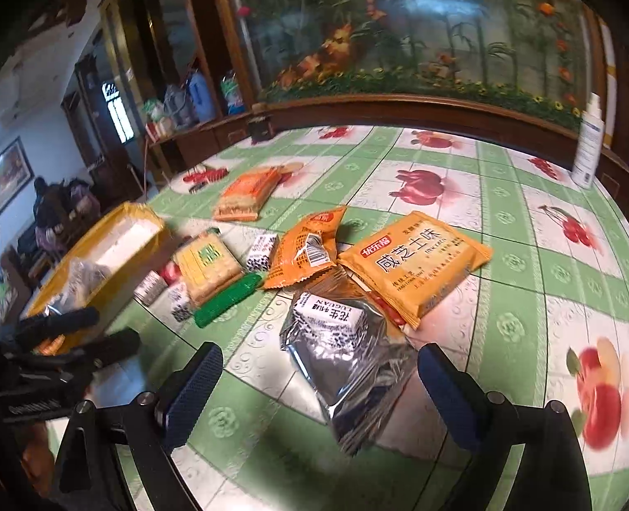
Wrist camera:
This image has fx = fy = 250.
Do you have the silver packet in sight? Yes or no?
Yes.
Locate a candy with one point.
<333, 323>
